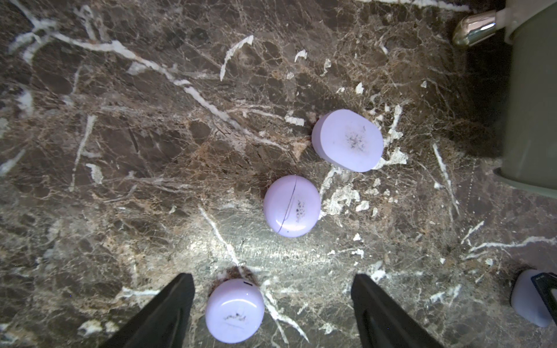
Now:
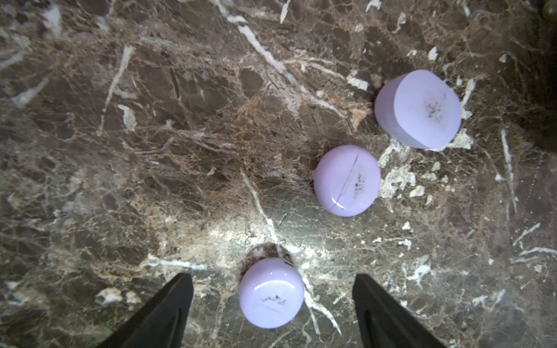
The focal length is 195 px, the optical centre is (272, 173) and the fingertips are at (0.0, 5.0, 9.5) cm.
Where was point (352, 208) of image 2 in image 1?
[298, 230]
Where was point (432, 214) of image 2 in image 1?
[380, 224]
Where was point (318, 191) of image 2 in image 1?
[267, 218]
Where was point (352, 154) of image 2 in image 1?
[291, 184]
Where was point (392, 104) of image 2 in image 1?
[319, 140]
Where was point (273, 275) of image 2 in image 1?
[234, 294]
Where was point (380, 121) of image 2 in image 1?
[317, 151]
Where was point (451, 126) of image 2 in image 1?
[374, 152]
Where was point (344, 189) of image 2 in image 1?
[287, 215]
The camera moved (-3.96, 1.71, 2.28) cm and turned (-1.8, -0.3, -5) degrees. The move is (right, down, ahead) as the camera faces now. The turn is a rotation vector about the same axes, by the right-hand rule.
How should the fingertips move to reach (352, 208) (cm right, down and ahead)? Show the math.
Match in image 1: (298, 230)
Lens distortion: small
Without the rotation = (298, 230) rotated by (1.8, 0.3, 5) degrees = (294, 226)
Disparity in x = 294 - 352 = -58 px
Pixels from centre = 294 - 272 = 22 px
Depth = (focal length × move right - pixels from centre × move ahead) / disparity = (195 × (-3.96) - 22 × 2.28) / (-58) = (-772.2 - 50.16) / (-58) = -822.36 / (-58) = 14.2 cm
Right of the camera ≈ 5.8 cm
Down from the camera ≈ 2.4 cm
From the fingertips = (right, down, depth) - fingertips = (5.8, 2.4, 14.2) - (0.0, 5.0, 9.5) = (5.8, -2.6, 4.7) cm
Would closing now pinch that exact spot? no
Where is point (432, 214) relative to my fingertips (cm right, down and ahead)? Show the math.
Match in image 1: (380, 224)
Lens distortion: small
Without the rotation = (380, 224) rotated by (1.8, 0.3, 5) degrees = (376, 227)
Disparity in x = 376 - 432 = -56 px
Pixels from centre = 376 - 272 = 104 px
Depth = (focal length × move right - pixels from centre × move ahead) / disparity = (195 × (-3.96) - 104 × 2.28) / (-56) = (-772.2 - 237.12) / (-56) = -1009.32 / (-56) = 18.0 cm
Right of the camera ≈ 14.9 cm
Down from the camera ≈ 3.6 cm
From the fingertips = (right, down, depth) - fingertips = (14.9, 3.6, 18.0) - (0.0, 5.0, 9.5) = (14.9, -1.4, 8.5) cm
Would closing now pinch that exact spot? no
